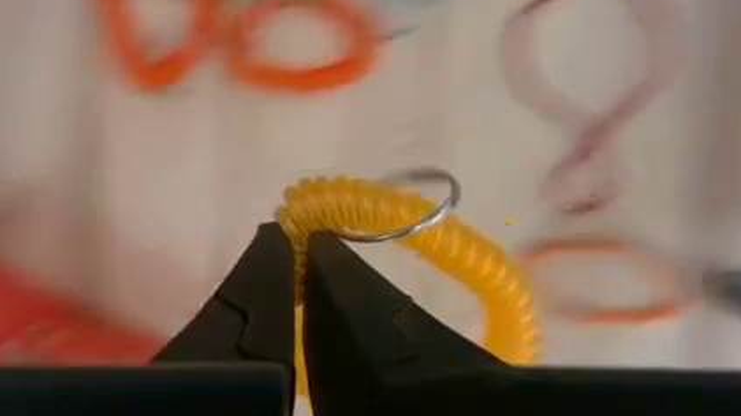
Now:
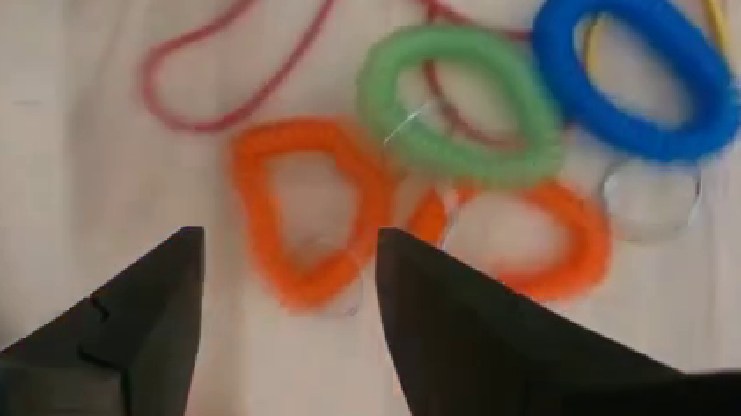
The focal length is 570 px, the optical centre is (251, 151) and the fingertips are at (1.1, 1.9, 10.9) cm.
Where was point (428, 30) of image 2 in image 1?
out of view
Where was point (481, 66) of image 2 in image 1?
out of view
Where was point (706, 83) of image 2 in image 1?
out of view
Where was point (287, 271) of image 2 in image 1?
[136, 63]
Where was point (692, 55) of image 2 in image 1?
out of view
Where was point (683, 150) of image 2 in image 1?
out of view
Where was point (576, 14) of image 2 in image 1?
out of view
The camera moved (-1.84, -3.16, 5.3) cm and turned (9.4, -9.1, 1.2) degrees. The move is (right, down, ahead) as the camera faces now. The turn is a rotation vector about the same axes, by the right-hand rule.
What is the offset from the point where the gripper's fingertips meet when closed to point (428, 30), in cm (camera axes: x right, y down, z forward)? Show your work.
In image 1: out of view, so can't triangulate
Depth by eye: about 15.6 cm
Right of the camera = (x - centre x) * depth / focal length = (428 - 251) * 15.6 / 570 = 4.8 cm
Down from the camera = (y - centre y) * depth / focal length = (30 - 151) * 15.6 / 570 = -3.3 cm
From the fingertips = (right, down, depth) - fingertips = (4.8, -3.3, 15.6) - (1.1, 1.9, 10.9) = (3.7, -5.2, 4.7) cm
Between the fingers? no
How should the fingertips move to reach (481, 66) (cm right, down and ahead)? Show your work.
In image 1: out of view, so can't triangulate
Depth by eye: about 15.6 cm
Right of the camera = (x - centre x) * depth / focal length = (481 - 251) * 15.6 / 570 = 6.3 cm
Down from the camera = (y - centre y) * depth / focal length = (66 - 151) * 15.6 / 570 = -2.3 cm
From the fingertips = (right, down, depth) - fingertips = (6.3, -2.3, 15.6) - (1.1, 1.9, 10.9) = (5.2, -4.2, 4.7) cm
Between the fingers? no
